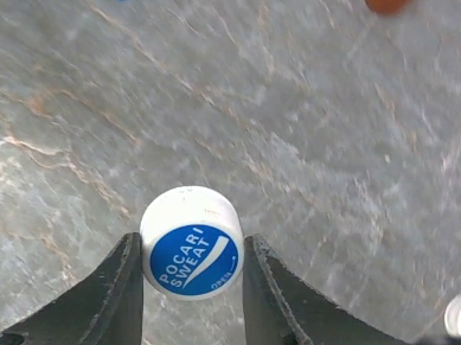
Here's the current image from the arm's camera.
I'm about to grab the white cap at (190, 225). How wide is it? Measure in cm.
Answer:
2.7cm
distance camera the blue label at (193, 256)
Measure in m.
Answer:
0.139m
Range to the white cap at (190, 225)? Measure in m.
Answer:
0.135m
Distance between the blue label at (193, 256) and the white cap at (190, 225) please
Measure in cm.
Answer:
0.9cm
